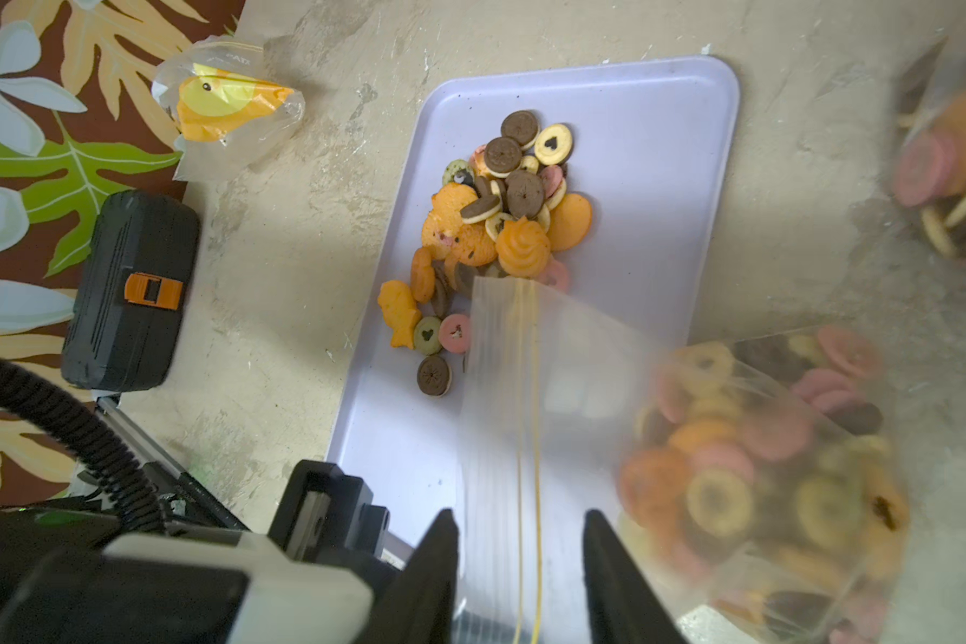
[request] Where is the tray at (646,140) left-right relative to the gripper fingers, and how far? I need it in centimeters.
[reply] Best guess: 9.1 cm right.
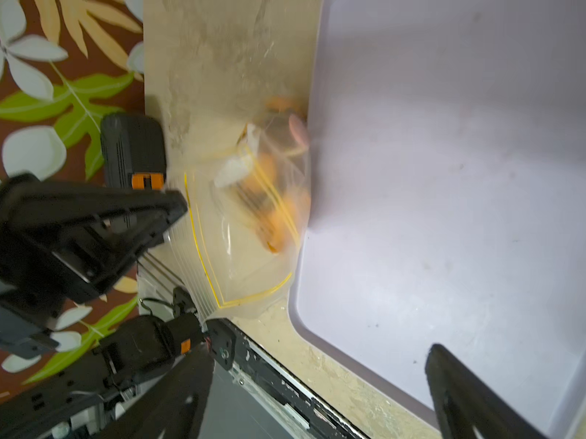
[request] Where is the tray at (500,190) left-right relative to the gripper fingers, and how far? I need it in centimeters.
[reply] Best guess: 13.9 cm right.
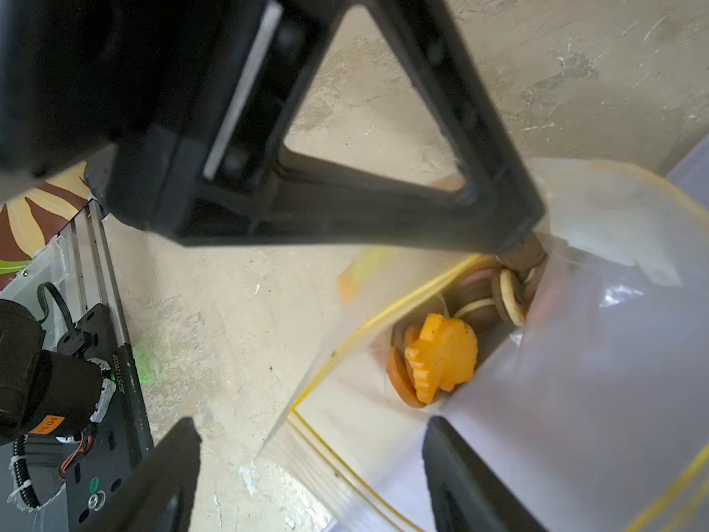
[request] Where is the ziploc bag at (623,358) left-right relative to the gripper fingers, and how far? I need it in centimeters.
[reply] Best guess: 16.8 cm right.
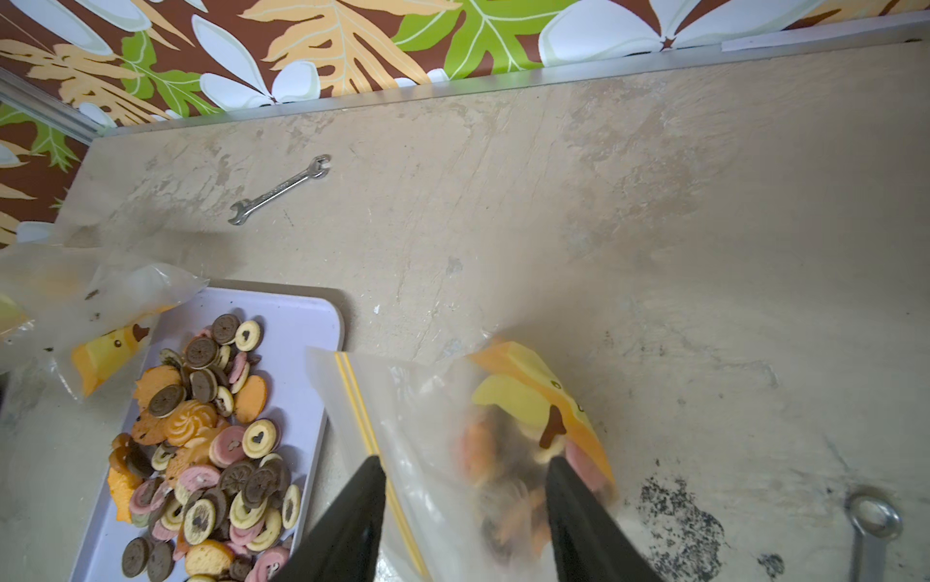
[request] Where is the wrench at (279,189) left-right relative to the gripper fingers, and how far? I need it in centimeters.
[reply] Best guess: 22.9 cm left.
